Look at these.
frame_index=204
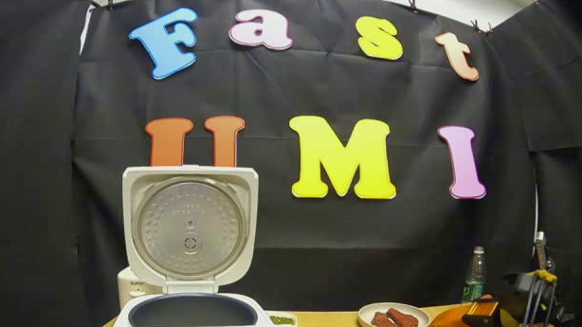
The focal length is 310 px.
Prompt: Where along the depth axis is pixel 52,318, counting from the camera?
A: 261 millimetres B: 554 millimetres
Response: B

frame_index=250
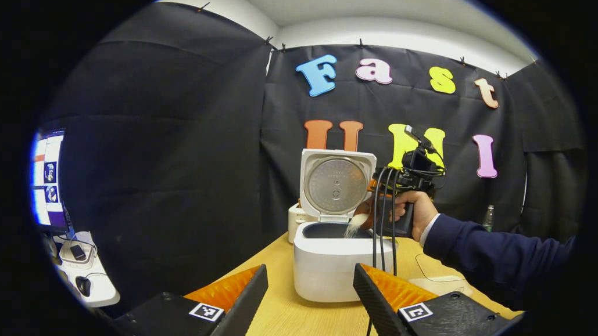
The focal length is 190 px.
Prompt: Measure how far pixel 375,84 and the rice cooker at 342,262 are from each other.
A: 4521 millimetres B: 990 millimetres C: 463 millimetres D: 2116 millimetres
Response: B

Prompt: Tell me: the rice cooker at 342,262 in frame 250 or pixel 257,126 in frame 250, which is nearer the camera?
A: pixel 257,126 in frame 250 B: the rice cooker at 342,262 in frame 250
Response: B

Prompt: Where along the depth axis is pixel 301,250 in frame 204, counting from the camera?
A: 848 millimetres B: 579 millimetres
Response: A

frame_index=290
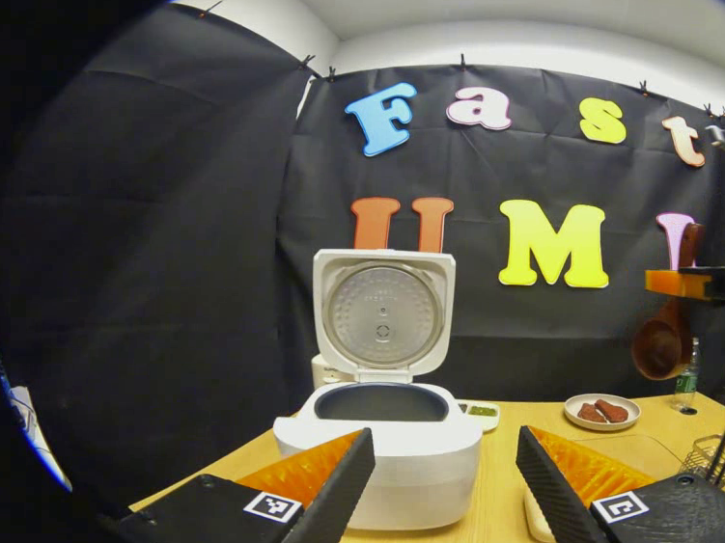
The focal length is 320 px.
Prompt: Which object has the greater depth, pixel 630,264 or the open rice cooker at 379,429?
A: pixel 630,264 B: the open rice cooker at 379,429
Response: A

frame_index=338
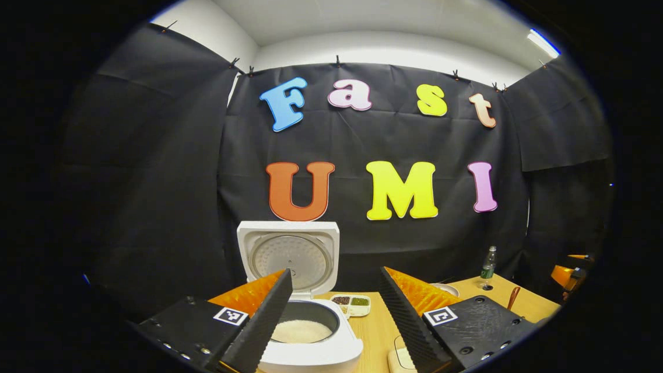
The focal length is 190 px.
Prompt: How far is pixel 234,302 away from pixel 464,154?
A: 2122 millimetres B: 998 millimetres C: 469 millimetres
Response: B

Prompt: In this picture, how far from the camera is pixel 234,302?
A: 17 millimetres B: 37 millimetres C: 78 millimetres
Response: C

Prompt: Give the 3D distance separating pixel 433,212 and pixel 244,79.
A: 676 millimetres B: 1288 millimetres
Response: B

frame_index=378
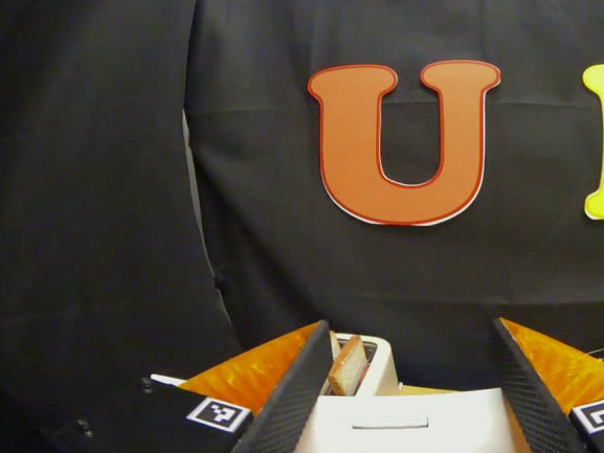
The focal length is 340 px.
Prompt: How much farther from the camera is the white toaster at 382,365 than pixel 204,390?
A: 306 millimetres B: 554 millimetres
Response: A

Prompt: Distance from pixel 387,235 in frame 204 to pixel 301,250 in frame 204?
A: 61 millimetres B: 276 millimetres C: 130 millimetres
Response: B

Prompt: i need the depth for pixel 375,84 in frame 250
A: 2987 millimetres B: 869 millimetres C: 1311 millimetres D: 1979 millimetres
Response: B

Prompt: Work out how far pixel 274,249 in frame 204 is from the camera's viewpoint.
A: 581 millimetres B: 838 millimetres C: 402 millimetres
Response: B

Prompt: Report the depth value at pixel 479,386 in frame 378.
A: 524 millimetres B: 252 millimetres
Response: A

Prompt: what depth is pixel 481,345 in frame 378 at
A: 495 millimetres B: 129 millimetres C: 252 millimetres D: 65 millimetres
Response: A

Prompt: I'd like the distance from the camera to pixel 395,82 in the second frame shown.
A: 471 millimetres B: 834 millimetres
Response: B

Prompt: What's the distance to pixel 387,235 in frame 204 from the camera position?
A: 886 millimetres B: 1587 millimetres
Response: A

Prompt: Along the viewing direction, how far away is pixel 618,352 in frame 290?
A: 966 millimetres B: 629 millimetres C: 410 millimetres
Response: B

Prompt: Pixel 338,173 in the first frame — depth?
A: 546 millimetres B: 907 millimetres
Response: B

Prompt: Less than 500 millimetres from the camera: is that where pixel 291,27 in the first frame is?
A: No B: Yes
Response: A

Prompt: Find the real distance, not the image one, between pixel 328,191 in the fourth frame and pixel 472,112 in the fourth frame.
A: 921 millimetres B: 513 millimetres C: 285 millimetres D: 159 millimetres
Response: A

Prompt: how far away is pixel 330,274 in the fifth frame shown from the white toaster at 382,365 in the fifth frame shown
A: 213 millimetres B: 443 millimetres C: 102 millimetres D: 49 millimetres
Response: A

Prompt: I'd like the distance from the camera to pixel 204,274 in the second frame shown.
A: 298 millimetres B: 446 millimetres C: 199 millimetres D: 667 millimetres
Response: D

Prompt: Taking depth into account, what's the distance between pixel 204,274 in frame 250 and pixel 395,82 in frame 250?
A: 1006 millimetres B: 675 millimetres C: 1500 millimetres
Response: C

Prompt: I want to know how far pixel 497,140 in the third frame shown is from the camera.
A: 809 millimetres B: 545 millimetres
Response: A

